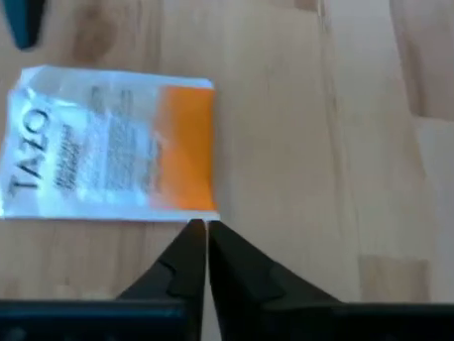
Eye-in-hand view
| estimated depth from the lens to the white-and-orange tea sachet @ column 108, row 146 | 5.0 in |
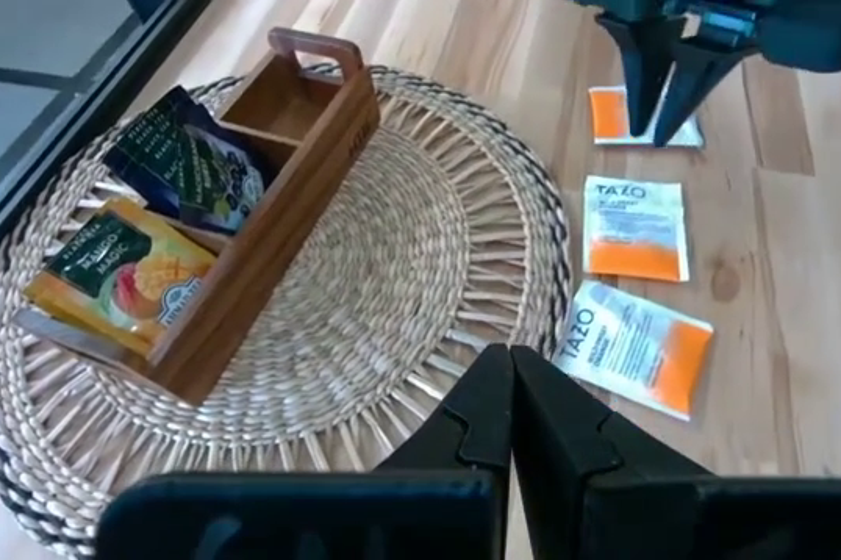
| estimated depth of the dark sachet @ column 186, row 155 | 10.9 in |
